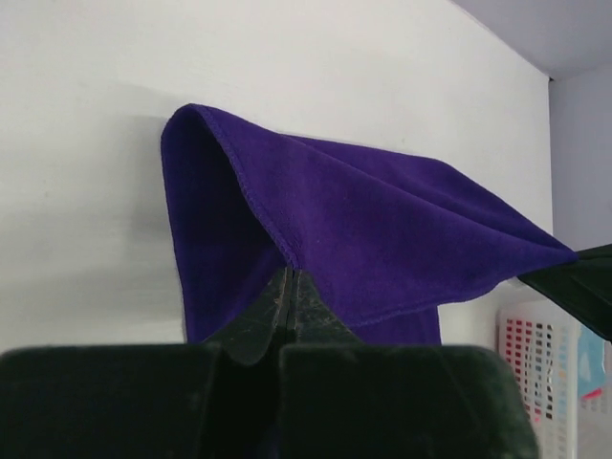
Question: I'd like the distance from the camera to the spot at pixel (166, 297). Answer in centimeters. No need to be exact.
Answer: ~23 centimeters

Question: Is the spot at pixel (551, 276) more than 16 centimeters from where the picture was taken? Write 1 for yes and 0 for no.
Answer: 1

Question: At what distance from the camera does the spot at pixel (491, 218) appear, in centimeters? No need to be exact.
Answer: ~29 centimeters

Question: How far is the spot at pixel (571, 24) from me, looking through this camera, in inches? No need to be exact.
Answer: ~21 inches

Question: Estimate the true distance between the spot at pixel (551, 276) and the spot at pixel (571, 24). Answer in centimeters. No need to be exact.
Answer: ~46 centimeters

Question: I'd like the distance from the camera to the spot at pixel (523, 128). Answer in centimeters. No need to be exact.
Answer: ~60 centimeters

